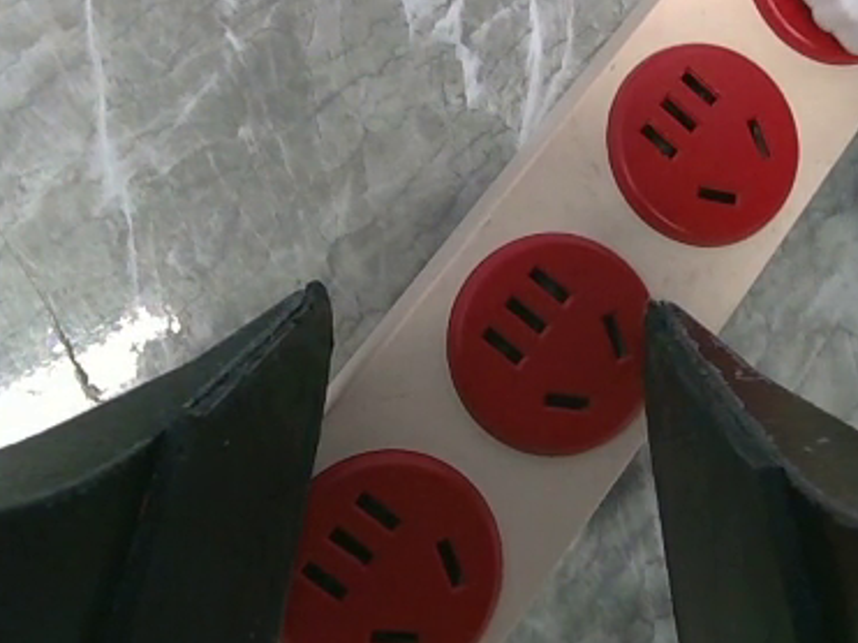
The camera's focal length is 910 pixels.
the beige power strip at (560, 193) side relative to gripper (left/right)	right
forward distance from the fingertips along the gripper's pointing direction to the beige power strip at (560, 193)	0.02 meters
